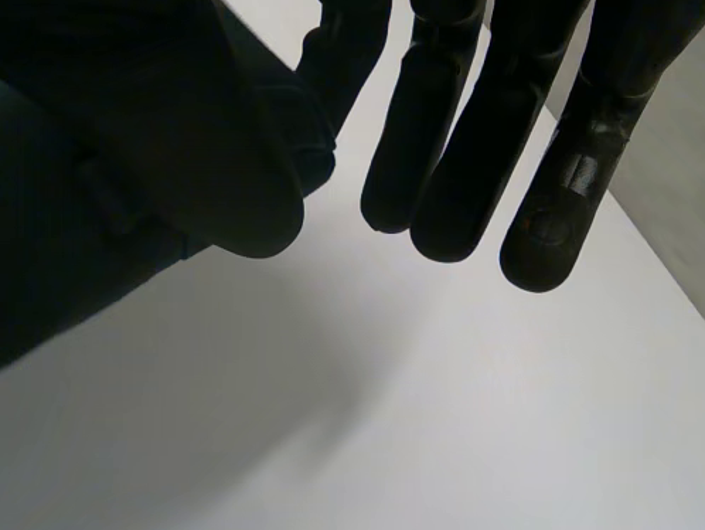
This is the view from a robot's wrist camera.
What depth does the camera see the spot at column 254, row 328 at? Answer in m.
approx. 0.22 metres
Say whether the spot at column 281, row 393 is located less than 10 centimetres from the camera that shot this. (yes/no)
no
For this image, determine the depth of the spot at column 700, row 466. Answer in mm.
approx. 406 millimetres
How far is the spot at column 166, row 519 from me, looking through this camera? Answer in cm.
approx. 17 centimetres
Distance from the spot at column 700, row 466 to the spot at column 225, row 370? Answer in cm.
approx. 38 centimetres
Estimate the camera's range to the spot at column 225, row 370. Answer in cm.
approx. 21 centimetres
